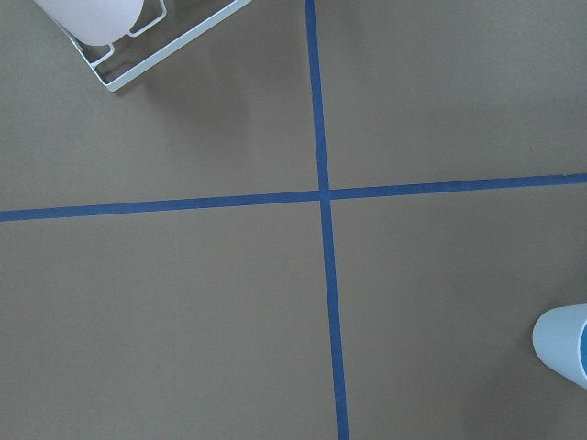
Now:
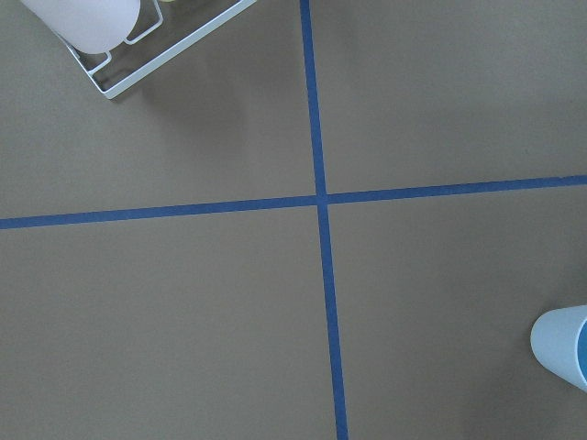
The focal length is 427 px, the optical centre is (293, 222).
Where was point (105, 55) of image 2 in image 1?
[107, 47]
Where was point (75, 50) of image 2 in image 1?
[78, 42]
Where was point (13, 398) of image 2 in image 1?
[13, 391]
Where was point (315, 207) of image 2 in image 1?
[317, 203]
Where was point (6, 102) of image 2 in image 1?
[8, 93]
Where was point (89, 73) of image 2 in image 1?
[92, 66]
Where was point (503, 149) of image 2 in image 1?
[508, 147]
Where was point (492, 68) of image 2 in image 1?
[497, 64]
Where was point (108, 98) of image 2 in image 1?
[111, 91]
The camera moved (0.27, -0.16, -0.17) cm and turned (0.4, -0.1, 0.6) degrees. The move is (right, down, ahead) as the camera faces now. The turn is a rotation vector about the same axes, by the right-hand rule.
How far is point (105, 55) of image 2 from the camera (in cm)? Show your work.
In image 1: (107, 47)
Lens distortion: small
With the camera's turn undone = (107, 47) rotated by (-0.4, 0.1, -0.6) degrees = (107, 53)
Disparity in x = 107 - 105 = 2 px, too small to triangulate
Depth by eye ≈ 43.1 cm
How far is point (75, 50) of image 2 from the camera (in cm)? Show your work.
In image 1: (78, 42)
Lens distortion: small
With the camera's turn undone = (78, 42) rotated by (-0.4, 0.1, -0.6) degrees = (78, 48)
Disparity in x = 78 - 75 = 3 px, too small to triangulate
Depth by eye ≈ 43.0 cm
